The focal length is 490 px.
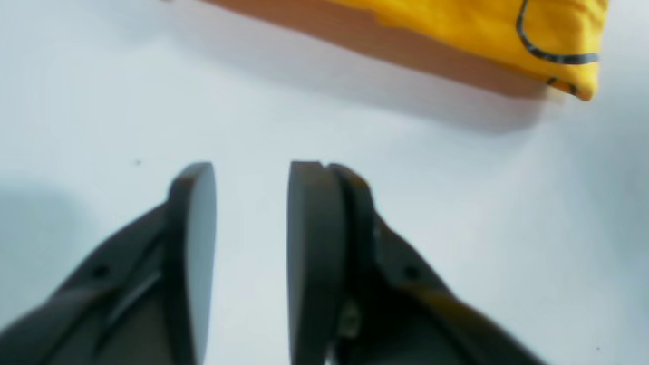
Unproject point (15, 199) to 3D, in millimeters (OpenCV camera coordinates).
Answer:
(-116, 6, 172)

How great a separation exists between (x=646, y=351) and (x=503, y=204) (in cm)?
10.2

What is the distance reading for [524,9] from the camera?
22.9 centimetres

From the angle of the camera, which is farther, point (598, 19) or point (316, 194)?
point (598, 19)

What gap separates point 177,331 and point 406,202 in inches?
5.71

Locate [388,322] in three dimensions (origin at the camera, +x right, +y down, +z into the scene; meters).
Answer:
(0.011, 0.024, 0.086)

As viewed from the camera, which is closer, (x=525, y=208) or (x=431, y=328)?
(x=431, y=328)

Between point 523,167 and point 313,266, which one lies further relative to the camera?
point 523,167

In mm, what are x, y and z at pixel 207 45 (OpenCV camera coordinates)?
(-49, -56, 203)

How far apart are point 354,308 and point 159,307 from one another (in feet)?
0.12

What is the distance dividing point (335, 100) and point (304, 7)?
4.2cm

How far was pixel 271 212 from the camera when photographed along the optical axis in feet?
0.66

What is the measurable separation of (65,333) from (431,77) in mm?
200

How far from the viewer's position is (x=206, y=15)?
20.5 centimetres

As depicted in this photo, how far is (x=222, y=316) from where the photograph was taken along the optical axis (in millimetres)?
189

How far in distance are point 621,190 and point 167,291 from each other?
24.1 cm

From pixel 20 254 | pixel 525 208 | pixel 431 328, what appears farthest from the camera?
pixel 525 208

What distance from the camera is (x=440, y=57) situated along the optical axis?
235 millimetres

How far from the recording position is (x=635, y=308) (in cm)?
24.9

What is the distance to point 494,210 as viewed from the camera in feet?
0.76

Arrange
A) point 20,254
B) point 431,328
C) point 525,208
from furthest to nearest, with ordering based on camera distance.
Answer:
point 525,208, point 20,254, point 431,328

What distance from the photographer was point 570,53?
22.8 cm

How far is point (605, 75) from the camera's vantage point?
0.26 m
